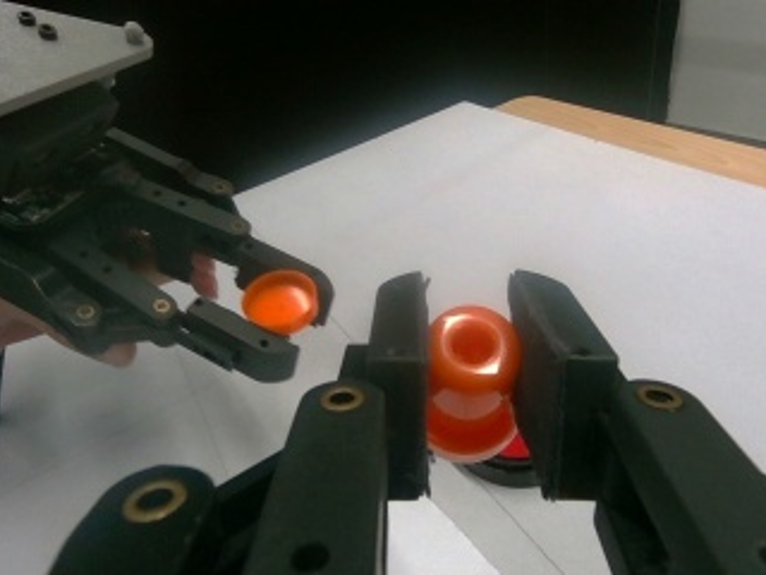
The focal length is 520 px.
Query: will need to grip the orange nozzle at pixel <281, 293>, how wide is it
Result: 2.7 cm
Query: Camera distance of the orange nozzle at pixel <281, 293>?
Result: 18.9 cm
